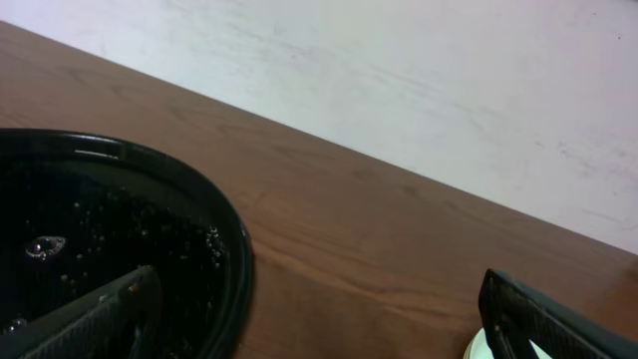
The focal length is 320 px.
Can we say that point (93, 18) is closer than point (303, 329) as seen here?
No

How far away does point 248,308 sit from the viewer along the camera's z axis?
27.6 cm

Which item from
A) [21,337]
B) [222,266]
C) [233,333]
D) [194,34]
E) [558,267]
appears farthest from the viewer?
[194,34]

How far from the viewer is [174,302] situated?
25.6 cm

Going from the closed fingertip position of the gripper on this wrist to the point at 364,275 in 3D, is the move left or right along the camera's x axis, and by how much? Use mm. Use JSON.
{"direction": "right", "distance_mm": 53}

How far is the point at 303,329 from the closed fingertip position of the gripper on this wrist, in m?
0.205

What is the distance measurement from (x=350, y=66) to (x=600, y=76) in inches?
15.23

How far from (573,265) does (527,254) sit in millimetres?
83

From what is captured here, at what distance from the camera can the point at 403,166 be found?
62.2 centimetres

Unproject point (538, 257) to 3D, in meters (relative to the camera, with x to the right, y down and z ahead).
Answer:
(0.342, 0.122, 0.492)

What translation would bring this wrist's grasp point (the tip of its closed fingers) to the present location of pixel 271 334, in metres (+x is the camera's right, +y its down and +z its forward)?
(-0.036, 0.093, 0.169)

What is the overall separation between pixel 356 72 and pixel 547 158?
0.367 meters

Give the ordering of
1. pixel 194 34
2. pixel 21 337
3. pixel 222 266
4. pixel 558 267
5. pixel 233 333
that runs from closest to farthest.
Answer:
pixel 21 337
pixel 233 333
pixel 222 266
pixel 558 267
pixel 194 34

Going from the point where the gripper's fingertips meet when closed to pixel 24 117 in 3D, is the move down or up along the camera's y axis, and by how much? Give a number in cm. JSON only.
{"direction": "up", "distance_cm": 11.3}

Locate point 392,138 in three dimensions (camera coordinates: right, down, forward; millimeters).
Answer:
(142, -74, 602)

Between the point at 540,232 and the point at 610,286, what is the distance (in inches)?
4.59

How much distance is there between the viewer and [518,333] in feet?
0.252

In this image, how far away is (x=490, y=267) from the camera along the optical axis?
17.11 inches

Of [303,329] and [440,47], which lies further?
[440,47]

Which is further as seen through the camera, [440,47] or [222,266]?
[440,47]

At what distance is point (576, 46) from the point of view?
48.4 centimetres

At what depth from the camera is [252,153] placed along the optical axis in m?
0.504

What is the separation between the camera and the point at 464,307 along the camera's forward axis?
355 mm

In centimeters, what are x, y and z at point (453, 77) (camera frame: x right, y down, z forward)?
(22.8, -16.8, 53.6)

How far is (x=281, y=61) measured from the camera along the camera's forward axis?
579mm

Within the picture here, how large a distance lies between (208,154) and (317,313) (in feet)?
0.917

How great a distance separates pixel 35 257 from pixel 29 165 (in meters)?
0.134
